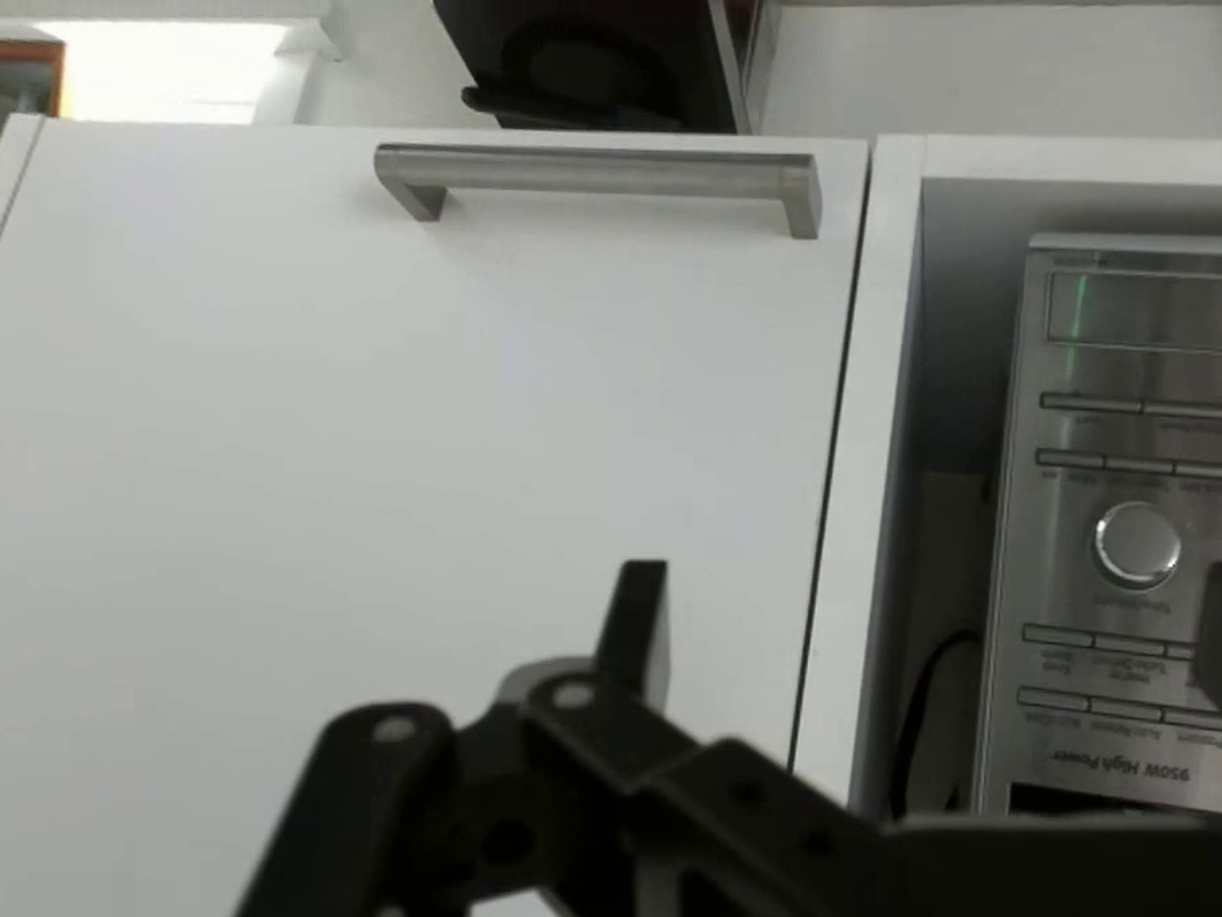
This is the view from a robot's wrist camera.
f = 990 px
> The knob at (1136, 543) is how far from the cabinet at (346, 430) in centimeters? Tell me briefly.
Somewhere around 29.2 centimeters.
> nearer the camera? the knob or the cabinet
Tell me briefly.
The knob is closer.
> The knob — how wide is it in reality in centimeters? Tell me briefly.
2.8 centimeters, roughly.
